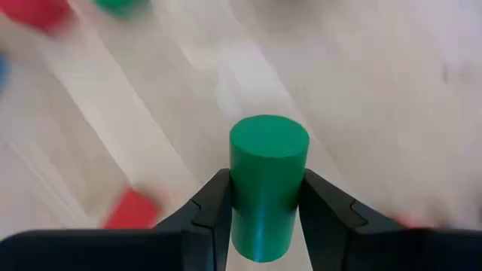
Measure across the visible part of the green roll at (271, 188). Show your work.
Real span ≈ 2.3 cm
Edge pixels: (233, 188), (298, 188)
Apparent span = 298 - 233 = 65 px
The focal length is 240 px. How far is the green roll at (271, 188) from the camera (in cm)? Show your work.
Distance = focal length * real span / apparent span = 240 * 2.3 / 65 = 8.5 cm
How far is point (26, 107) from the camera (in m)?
0.200
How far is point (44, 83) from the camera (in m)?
0.196
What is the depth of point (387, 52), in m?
0.167
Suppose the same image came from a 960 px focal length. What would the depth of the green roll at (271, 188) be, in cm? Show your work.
Distance = focal length * real span / apparent span = 960 * 2.3 / 65 = 34.0 cm
